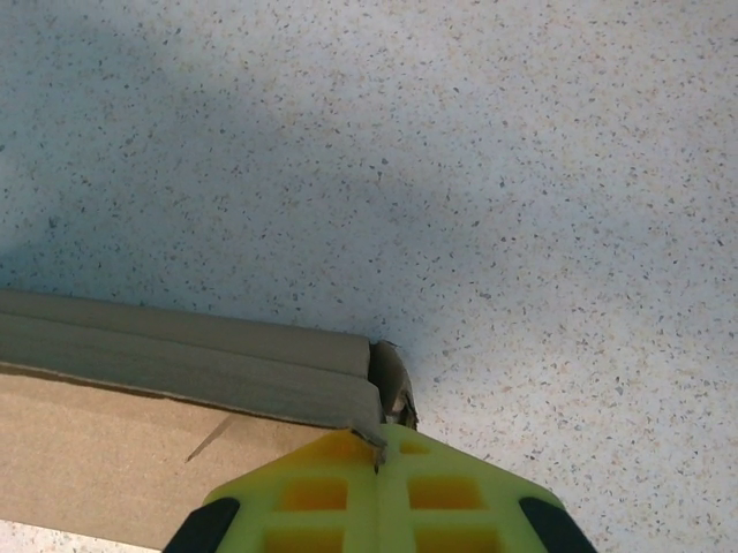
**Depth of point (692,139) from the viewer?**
30 centimetres

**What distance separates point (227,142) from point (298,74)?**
7 centimetres

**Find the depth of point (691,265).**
29 centimetres

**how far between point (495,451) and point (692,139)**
24 centimetres

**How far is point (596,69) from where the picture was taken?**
30 centimetres

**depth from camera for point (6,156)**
30 centimetres

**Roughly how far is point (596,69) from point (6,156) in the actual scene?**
40 centimetres

